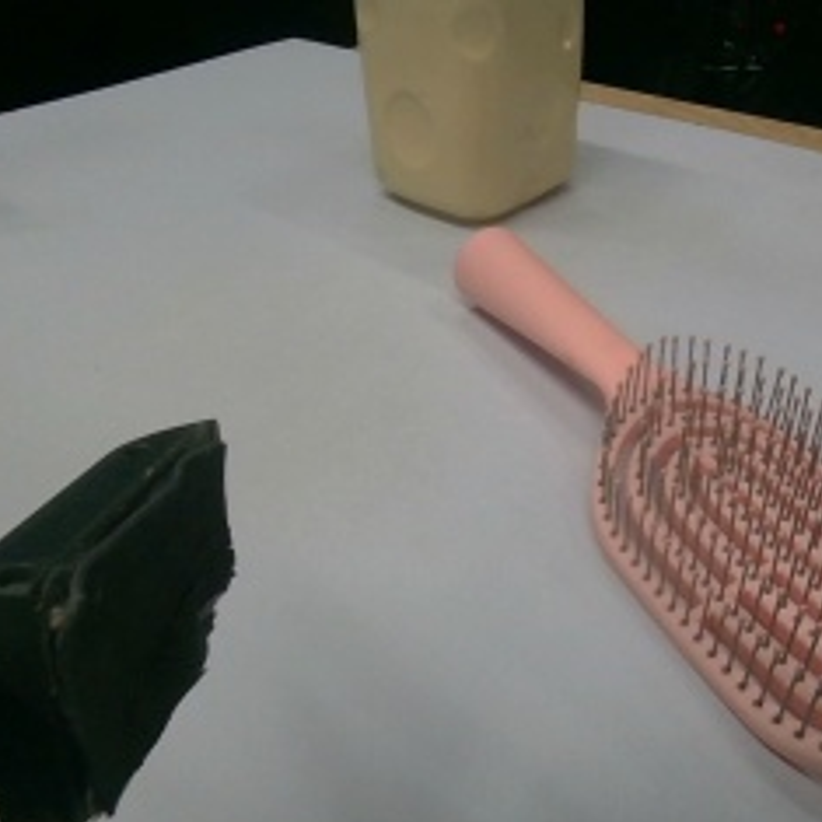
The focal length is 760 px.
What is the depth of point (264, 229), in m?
0.362
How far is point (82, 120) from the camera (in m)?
0.501
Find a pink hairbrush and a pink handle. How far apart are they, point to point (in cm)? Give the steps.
Pink hairbrush: pixel (732, 463), depth ≈ 20.4 cm
Pink handle: pixel (512, 285), depth ≈ 26.5 cm
Difference in the image plane ≈ 8.1 cm
Depth difference = 26.5 - 20.4 = 6.1 cm
Straight-line distance = √(difference in the image plane² + depth difference²) = √(8.1² + 6.1²) = 10.1 cm
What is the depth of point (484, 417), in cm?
24.5
